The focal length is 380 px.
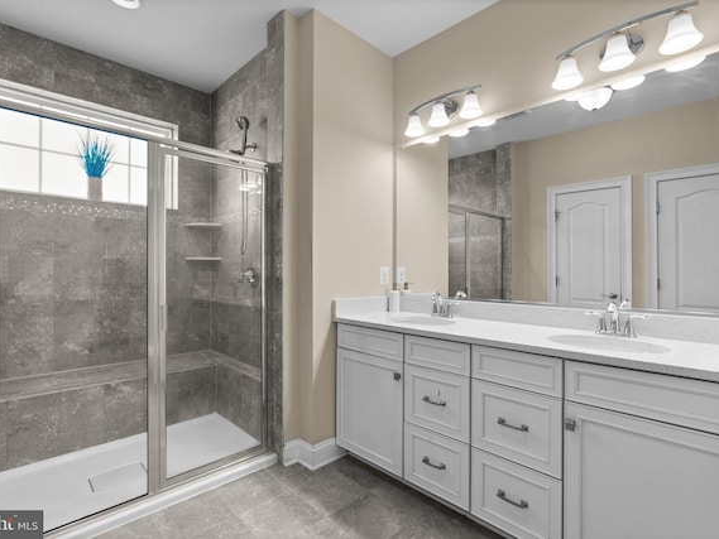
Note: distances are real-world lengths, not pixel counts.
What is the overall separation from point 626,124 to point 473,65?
37.4 inches

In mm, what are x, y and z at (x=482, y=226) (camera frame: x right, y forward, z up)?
(738, 2305, 259)

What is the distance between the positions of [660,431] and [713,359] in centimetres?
30

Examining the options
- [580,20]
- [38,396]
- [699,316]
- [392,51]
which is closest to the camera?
[699,316]

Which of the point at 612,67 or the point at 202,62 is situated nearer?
the point at 612,67

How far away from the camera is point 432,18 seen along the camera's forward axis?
232 cm

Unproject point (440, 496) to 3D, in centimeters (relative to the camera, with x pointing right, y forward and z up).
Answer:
(37, 175, -104)

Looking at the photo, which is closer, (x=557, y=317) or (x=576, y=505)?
(x=576, y=505)

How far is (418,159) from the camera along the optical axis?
103 inches

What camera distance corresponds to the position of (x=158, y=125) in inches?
121

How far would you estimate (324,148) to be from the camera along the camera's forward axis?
2275 millimetres

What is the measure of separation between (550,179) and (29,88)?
3.23 metres

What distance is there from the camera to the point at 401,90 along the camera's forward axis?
8.78 ft

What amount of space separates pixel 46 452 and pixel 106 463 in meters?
0.35

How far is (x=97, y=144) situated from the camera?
7.14 feet

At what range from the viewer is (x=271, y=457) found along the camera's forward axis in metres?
2.26

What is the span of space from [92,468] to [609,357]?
2.63 metres

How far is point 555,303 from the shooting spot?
197 centimetres

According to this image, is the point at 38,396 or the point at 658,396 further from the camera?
the point at 38,396

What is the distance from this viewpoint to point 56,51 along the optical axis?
2587 millimetres

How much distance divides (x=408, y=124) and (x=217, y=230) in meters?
1.41

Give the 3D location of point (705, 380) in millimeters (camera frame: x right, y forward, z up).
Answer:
(996, 1100, -319)

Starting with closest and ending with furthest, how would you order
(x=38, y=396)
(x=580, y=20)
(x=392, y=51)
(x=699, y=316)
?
(x=699, y=316)
(x=580, y=20)
(x=38, y=396)
(x=392, y=51)
